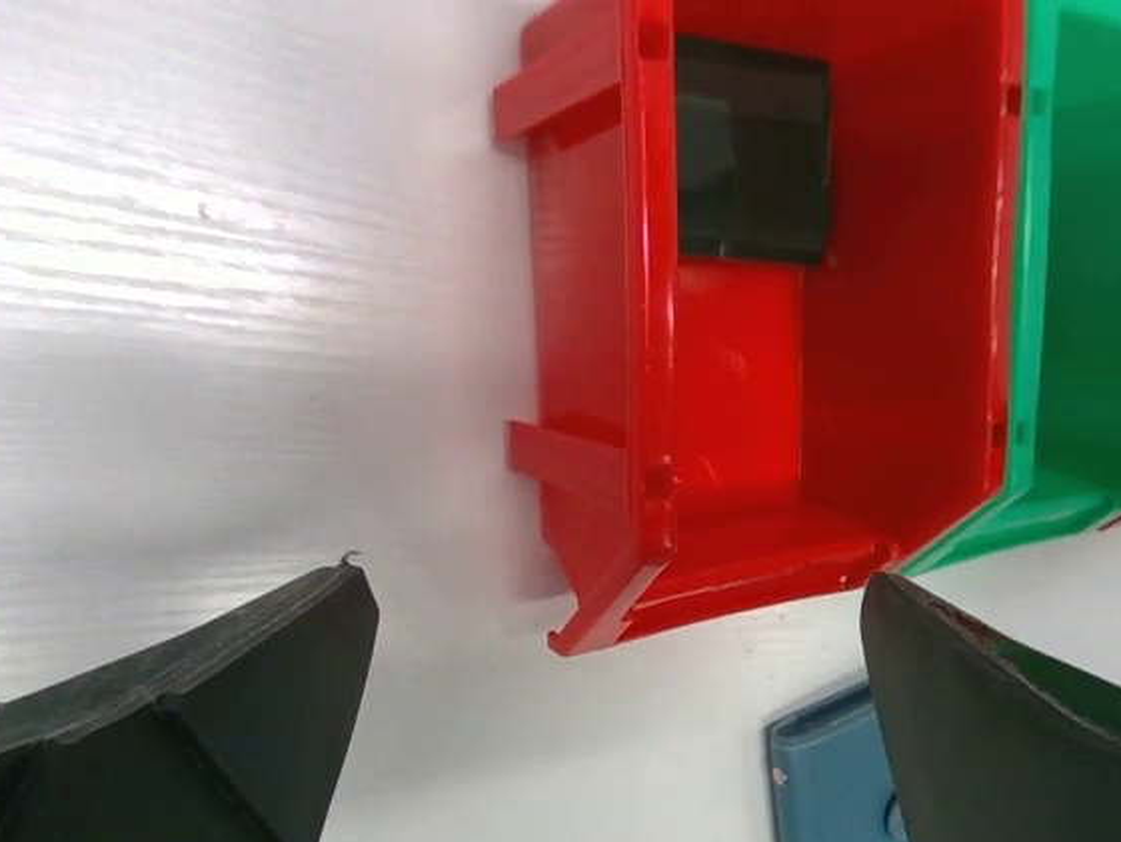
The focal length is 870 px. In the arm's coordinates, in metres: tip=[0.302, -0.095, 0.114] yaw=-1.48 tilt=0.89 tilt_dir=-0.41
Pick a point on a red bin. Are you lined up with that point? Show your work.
Red bin: pixel (762, 445)
Where the gripper would land if lowered straight down: (434, 504)
Offset right in the image ≈ 0.114 m
Offset up in the image ≈ 0.012 m
Image right, in the arm's axes = (cos(yaw), sin(yaw)) = (cos(-1.48), sin(-1.48)) = (0.091, -0.996)
Image up, in the arm's axes = (-sin(yaw), cos(yaw)) = (0.996, 0.091)
Move = offset right * image right + offset up * image up = 0.114 * (0.091, -0.996) + 0.012 * (0.996, 0.091) = (0.022, -0.112) m
Target = tip + move = (0.302, -0.095) + (0.022, -0.112) = (0.324, -0.207) m
Length of the move = sqrt(0.022^2 + (-0.112)^2) = 0.114 m
Lined up (within 0.02 m)? 0.114 >= 0.02, so no
